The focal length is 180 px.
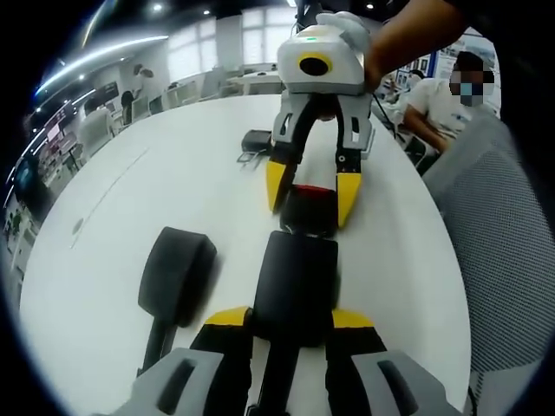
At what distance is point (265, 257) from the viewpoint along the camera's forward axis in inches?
4.97

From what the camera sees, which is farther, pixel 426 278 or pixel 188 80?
pixel 188 80

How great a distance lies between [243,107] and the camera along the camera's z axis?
1.488ft

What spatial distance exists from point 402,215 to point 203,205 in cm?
23.1

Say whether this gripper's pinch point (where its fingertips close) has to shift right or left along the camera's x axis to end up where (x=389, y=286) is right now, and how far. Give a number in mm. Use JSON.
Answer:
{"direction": "right", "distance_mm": 87}

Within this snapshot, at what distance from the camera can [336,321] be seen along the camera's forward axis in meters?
0.09

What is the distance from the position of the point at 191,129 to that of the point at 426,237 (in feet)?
1.63

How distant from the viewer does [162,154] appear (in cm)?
28.5

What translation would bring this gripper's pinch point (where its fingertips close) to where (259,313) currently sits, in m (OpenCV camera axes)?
(-0.019, -0.002, -0.011)

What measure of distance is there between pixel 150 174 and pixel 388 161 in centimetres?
40.3

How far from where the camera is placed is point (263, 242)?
163mm

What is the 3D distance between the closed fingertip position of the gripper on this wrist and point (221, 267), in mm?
68

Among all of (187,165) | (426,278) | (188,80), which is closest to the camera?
(426,278)

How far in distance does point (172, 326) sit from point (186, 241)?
71 mm

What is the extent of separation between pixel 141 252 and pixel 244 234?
117mm

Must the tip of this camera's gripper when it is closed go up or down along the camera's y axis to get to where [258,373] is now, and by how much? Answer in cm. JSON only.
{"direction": "down", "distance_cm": 4.3}

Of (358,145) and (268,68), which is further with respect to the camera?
(268,68)

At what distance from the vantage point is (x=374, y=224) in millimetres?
178

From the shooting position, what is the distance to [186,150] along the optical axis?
0.28 meters

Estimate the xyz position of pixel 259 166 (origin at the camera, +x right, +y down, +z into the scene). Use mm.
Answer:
(-34, -76, 239)

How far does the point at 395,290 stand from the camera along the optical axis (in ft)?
0.43

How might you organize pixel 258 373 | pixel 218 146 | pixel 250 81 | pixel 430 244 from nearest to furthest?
pixel 258 373 < pixel 430 244 < pixel 218 146 < pixel 250 81

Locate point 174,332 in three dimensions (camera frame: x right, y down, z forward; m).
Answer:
(-0.086, 0.085, 0.106)

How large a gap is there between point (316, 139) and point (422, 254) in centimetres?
24.6

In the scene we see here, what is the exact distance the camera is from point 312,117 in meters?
0.18

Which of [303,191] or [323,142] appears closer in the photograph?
[303,191]

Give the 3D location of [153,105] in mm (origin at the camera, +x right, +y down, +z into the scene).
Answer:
(-2127, -1915, 1950)
